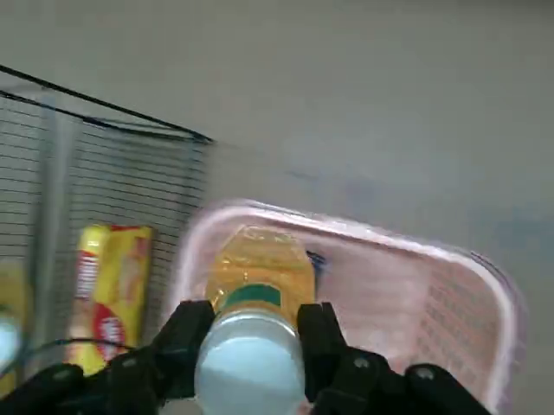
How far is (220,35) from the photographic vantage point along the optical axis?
1.583ft

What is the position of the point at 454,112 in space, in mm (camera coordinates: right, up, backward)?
(222, 125, -422)

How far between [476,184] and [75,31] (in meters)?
0.637

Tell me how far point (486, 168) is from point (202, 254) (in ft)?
1.180

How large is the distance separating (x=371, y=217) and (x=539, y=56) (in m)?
0.278

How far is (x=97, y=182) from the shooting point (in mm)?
526

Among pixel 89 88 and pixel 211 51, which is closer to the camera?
pixel 211 51

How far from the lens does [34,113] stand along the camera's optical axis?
54.7 centimetres

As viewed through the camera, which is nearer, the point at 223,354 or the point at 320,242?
the point at 223,354

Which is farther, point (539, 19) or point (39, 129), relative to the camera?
point (39, 129)

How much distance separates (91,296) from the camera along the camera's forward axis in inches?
16.54

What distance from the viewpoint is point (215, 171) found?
1.598 ft

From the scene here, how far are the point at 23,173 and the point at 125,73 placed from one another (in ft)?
0.796

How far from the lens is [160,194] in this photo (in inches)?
19.89

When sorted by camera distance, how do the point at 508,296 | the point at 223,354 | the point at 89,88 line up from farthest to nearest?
1. the point at 89,88
2. the point at 508,296
3. the point at 223,354

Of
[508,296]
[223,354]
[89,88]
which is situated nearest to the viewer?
[223,354]

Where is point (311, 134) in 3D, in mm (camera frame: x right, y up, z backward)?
(43, 105, -459)

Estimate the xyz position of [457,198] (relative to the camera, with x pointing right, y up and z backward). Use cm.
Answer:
(22.6, 1.6, -42.3)

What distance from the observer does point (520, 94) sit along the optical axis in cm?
40.7

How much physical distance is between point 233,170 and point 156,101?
0.163m

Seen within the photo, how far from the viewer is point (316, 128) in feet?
1.500

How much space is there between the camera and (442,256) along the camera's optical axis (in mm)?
272

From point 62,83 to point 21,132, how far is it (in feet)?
0.365
